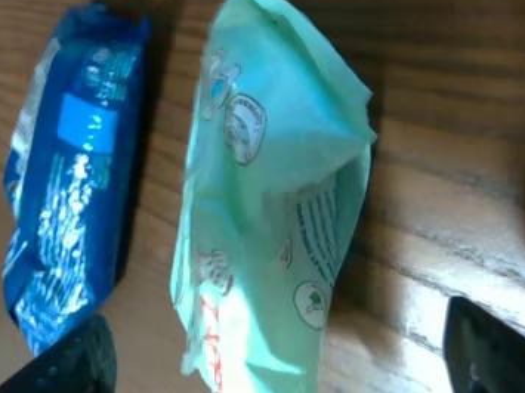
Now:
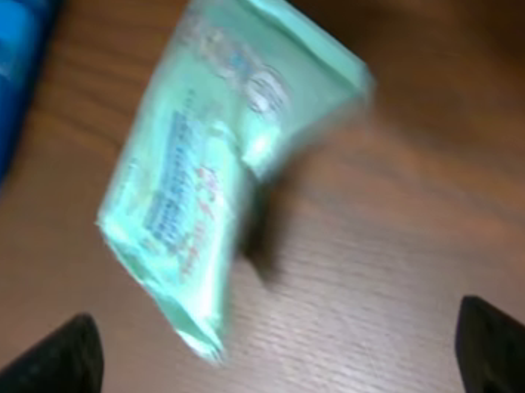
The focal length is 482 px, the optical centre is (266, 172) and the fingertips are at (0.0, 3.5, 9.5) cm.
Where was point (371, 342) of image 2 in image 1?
out of view
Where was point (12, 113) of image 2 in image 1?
[117, 217]
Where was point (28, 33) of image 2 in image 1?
[118, 137]
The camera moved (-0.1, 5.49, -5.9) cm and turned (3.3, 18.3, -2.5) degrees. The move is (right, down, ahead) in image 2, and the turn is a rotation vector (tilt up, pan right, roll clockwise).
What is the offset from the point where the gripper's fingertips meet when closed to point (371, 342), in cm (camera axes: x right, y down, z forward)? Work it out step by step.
Match in image 1: out of view, so can't triangulate
Estimated depth ≈ 18.5 cm
Right of the camera = (x - centre x) × depth / focal length = (371 - 266) × 18.5 / 482 = 4.0 cm
Down from the camera = (y - centre y) × depth / focal length = (342 - 172) × 18.5 / 482 = 6.5 cm
Offset = (right, down, depth) - fingertips = (4.0, 6.5, 18.5) - (0.0, 3.5, 9.5) = (4.0, 3.0, 9.0) cm
If I closed now, would that point be between the fingertips? no
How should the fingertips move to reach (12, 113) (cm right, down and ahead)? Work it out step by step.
Match in image 1: (117, 217)
Lens distortion: small
With the camera's turn undone = (117, 217) rotated by (-3.3, -18.3, 2.5) degrees = (-83, 244)
Parallax in y = 244 - 113 = 131 px
Pixels from centre = 244 - 172 = 72 px
Depth = (focal length × move down - pixels from centre × move ahead) / parallax = (482 × 5.49 - 72 × (-5.9)) / 131 = (2646.18 - (-424.8)) / 131 = 3070.98 / 131 = 23.4 cm
Right of the camera = (x - centre x) × depth / focal length = (12 - 266) × 23.4 / 482 = -12.3 cm
Down from the camera = (y - centre y) × depth / focal length = (113 - 172) × 23.4 / 482 = -2.9 cm
Offset = (right, down, depth) - fingertips = (-12.3, -2.9, 23.4) - (0.0, 3.5, 9.5) = (-12.3, -6.4, 13.9) cm
If I closed now, would that point be between the fingertips? no
